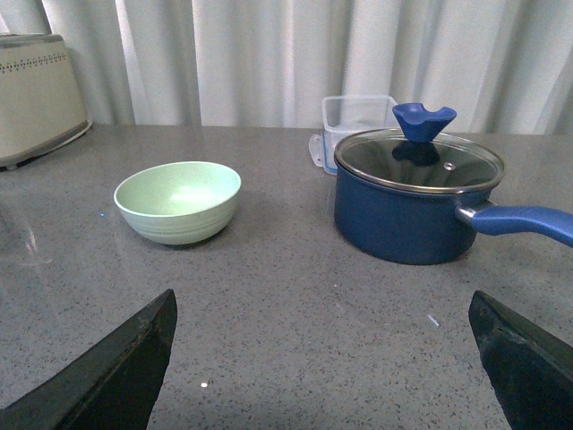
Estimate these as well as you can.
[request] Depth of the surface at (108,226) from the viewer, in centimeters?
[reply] About 42.8 centimeters
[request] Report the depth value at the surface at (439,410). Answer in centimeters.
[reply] About 22.9 centimeters
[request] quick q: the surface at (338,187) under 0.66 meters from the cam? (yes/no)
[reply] Yes
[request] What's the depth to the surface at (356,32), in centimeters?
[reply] About 66.7 centimeters
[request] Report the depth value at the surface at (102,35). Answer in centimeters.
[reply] About 70.5 centimeters
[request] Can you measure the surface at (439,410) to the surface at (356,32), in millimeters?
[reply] About 648 millimeters
